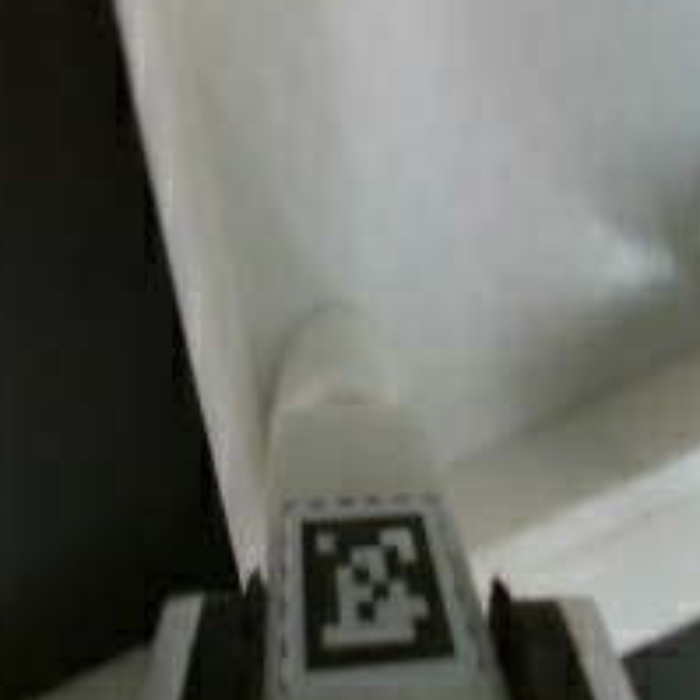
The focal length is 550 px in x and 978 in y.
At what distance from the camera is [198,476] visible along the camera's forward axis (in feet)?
0.50

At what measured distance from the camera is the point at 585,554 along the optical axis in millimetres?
134

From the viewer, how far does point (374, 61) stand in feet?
0.44

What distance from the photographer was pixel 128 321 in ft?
0.47

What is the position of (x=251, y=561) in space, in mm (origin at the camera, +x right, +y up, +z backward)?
(-23, -28, -129)

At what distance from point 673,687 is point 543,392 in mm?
77

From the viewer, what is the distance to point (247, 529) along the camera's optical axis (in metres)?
0.13

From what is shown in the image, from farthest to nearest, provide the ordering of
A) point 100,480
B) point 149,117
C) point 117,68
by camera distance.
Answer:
point 100,480
point 117,68
point 149,117

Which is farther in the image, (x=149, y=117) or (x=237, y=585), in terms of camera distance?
(x=237, y=585)

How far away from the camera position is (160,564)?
15.8 centimetres

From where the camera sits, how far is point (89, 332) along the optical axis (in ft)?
0.47

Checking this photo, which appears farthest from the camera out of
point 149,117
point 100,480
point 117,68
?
point 100,480

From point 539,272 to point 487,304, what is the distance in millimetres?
14

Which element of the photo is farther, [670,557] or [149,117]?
[670,557]

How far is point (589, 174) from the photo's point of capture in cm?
14.4

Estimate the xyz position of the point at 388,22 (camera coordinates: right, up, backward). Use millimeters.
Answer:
(9, 44, -133)

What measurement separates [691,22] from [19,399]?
0.18m

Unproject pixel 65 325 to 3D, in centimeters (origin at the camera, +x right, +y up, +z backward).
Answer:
(-7.3, 0.4, -14.3)

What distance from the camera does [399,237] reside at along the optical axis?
144mm

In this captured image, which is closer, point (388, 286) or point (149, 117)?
point (149, 117)

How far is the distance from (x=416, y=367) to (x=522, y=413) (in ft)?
0.10

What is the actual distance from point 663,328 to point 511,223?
0.153ft

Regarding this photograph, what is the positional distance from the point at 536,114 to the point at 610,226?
0.089 ft
